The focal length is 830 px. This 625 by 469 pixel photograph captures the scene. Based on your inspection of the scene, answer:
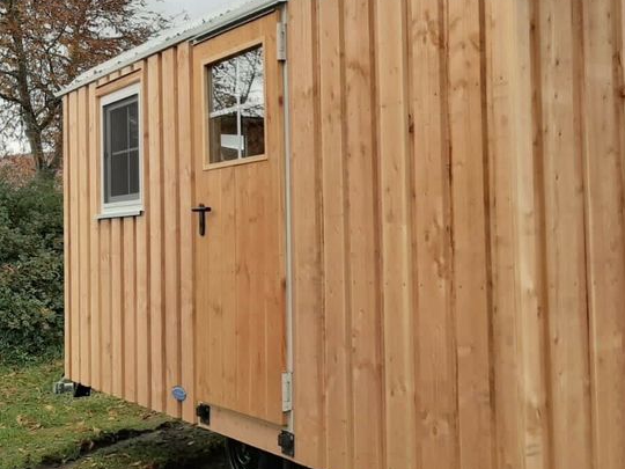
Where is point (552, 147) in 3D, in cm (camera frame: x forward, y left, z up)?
(291, -87, 31)

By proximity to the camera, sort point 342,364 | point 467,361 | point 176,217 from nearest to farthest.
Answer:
1. point 467,361
2. point 342,364
3. point 176,217

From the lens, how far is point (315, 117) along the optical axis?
3.96m

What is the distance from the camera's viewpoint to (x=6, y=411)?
342 inches

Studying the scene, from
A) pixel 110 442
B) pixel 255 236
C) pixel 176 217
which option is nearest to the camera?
pixel 255 236

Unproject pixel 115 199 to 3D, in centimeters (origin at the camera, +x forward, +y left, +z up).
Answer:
(627, 144, 26)

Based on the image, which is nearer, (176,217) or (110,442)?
(176,217)

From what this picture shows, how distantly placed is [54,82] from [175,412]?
12206mm

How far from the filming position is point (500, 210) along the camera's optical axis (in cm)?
287

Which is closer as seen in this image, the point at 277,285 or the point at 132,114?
the point at 277,285

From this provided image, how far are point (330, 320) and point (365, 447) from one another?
60 centimetres

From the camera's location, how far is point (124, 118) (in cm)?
613

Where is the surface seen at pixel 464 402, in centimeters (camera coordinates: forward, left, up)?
(307, -57, -62)

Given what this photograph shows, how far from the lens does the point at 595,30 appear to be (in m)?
3.07

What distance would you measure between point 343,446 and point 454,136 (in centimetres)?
155

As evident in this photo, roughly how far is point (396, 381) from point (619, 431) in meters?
0.91

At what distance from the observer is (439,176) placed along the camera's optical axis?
10.4 feet

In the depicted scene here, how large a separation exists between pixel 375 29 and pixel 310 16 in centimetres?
57

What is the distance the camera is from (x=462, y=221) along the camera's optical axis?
3.06m

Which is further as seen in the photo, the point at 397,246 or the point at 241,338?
the point at 241,338

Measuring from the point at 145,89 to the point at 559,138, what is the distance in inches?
137

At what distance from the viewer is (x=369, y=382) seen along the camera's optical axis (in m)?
3.60

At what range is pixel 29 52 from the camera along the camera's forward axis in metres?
16.0
